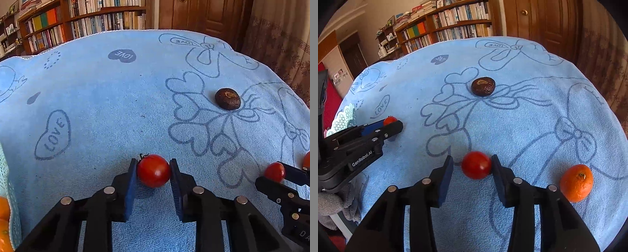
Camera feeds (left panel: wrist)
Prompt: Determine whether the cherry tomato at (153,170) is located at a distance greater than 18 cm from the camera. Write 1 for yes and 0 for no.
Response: 0

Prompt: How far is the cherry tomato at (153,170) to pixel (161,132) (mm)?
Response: About 67 mm

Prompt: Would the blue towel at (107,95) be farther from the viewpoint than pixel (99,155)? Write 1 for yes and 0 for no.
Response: 1

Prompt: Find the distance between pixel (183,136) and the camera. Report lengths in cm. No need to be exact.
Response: About 17 cm

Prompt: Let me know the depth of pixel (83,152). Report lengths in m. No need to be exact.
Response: About 0.15 m

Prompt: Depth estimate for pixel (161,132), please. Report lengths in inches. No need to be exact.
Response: About 7 in

